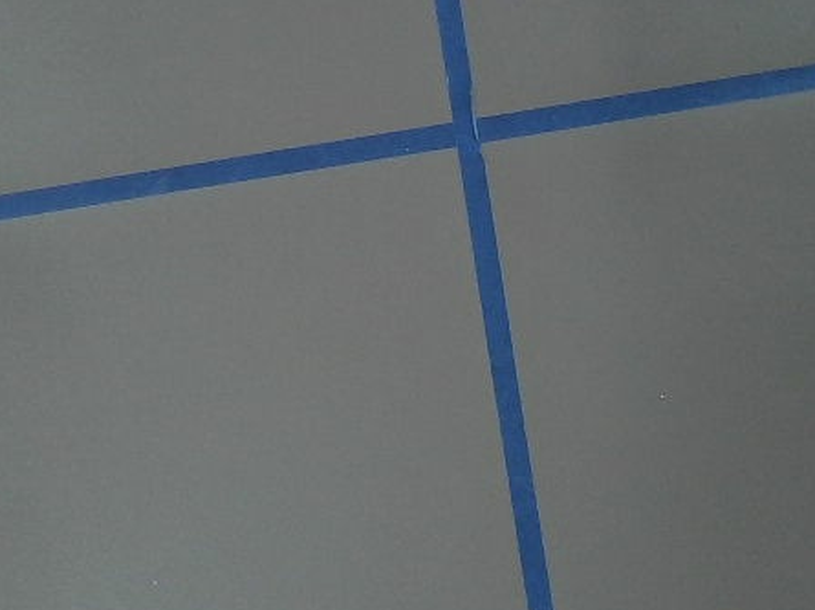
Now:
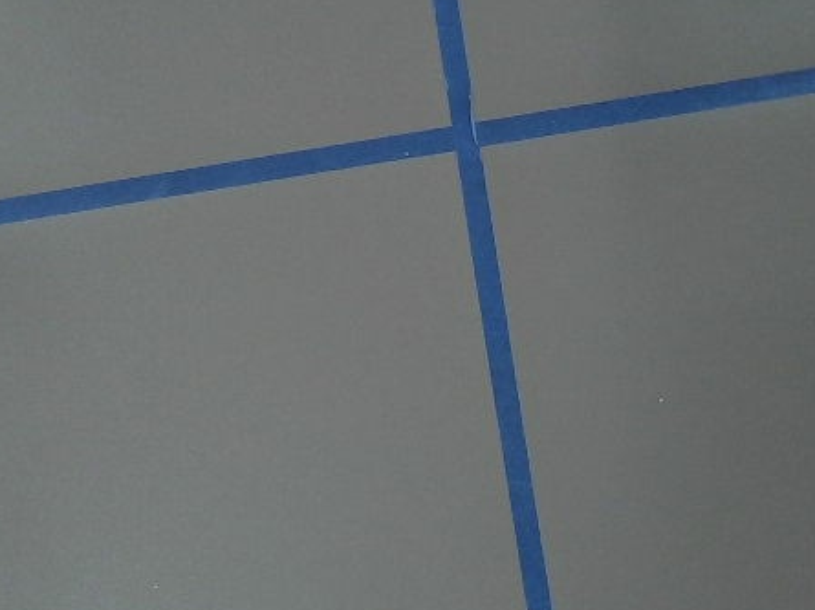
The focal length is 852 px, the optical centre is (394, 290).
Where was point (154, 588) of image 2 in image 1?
[154, 586]
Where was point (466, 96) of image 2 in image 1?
[467, 92]
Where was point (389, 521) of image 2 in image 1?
[389, 518]
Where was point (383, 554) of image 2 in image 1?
[383, 551]
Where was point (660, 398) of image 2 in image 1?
[661, 395]
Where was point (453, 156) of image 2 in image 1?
[454, 152]
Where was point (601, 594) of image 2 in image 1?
[602, 592]
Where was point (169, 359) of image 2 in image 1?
[169, 356]
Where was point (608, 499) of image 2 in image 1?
[609, 496]
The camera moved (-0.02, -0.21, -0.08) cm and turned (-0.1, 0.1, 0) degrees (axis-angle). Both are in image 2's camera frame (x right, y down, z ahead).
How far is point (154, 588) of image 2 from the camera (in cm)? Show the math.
Match in image 1: (154, 586)
Lens distortion: small
Without the rotation = (154, 586) rotated by (0.1, -0.1, 0) degrees = (153, 584)
Parallax in y = 584 − 588 = -4 px, too small to triangulate
Estimated depth ≈ 34.3 cm
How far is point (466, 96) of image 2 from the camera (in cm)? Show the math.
Match in image 1: (467, 92)
Lens distortion: small
Without the rotation = (467, 92) rotated by (0.1, -0.1, 0) degrees = (466, 90)
Parallax in y = 90 − 96 = -6 px, too small to triangulate
Estimated depth ≈ 33.3 cm
